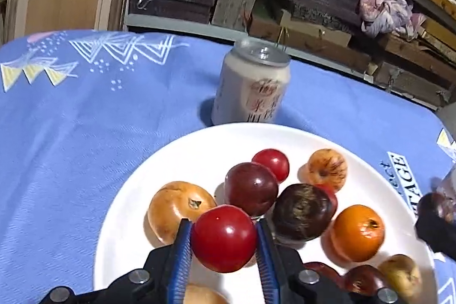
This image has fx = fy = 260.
The true width of the smooth red tomato is 2.9 centimeters.
Judging by eye, the smooth red tomato is 10.5 centimeters from the camera.
The camera depth at the white plate is 14.8 centimeters.
The real-world distance between the white plate at (123, 223) and the smooth red tomato at (224, 238) is approximately 7.4 centimeters.
